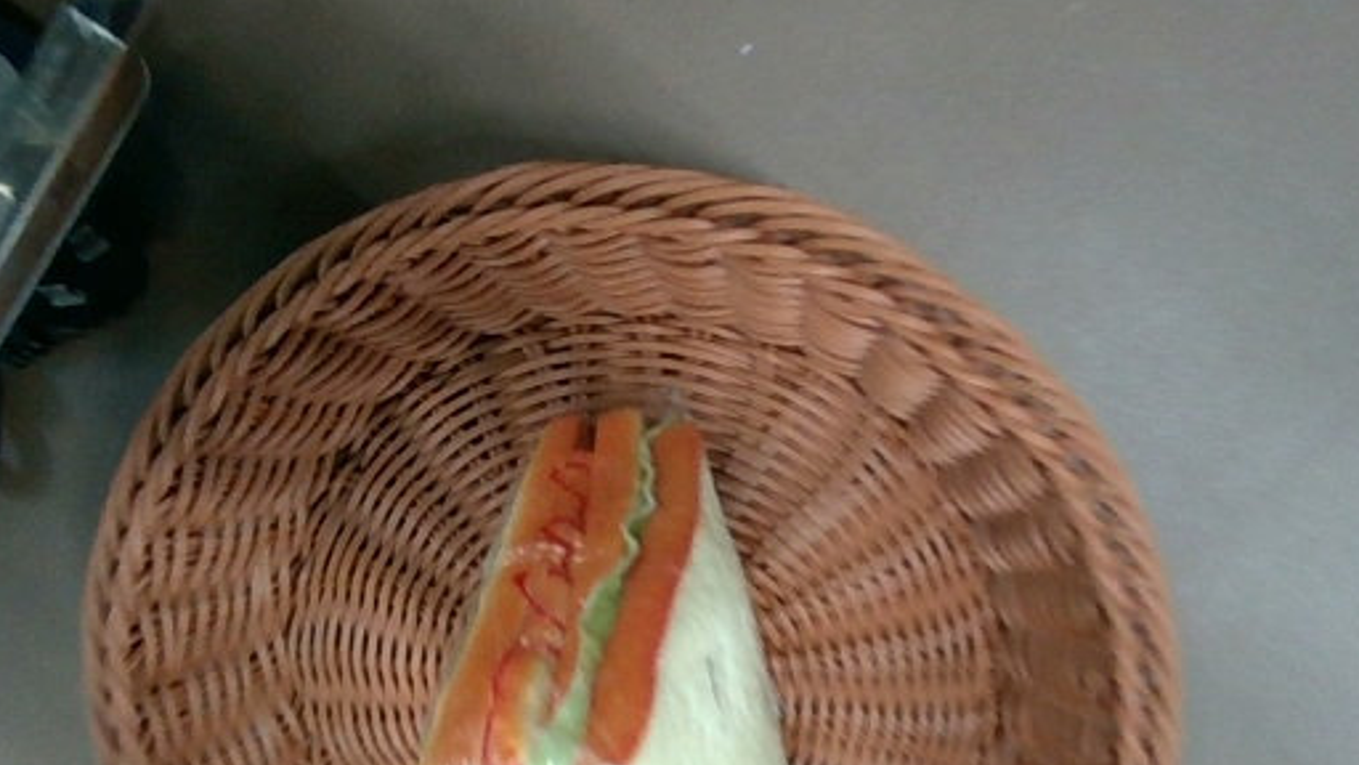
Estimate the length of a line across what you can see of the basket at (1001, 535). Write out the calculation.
True size ≈ 28.7 cm
Edge pixels: (88, 640), (1174, 640)
Apparent size = 1174 − 88 = 1086 px
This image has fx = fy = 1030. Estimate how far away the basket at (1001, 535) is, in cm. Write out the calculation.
Depth = focal length × true size ÷ apparent size = 1030 × 28.7 ÷ 1086 = 27.2 cm
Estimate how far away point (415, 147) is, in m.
0.294
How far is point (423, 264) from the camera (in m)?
0.253
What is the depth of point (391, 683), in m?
0.319
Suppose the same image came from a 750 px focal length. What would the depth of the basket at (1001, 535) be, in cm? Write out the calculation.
Depth = focal length × true size ÷ apparent size = 750 × 28.7 ÷ 1086 = 19.8 cm
